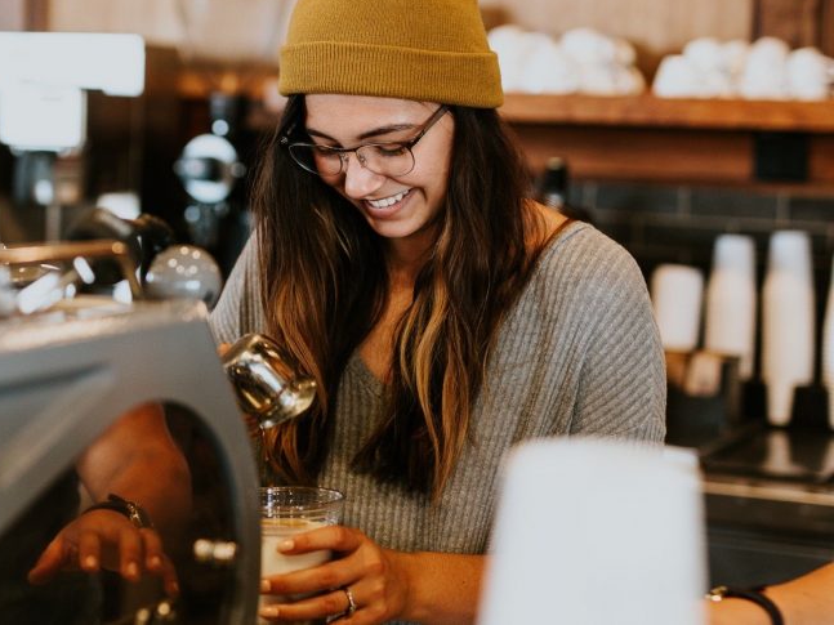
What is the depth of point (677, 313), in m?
2.91
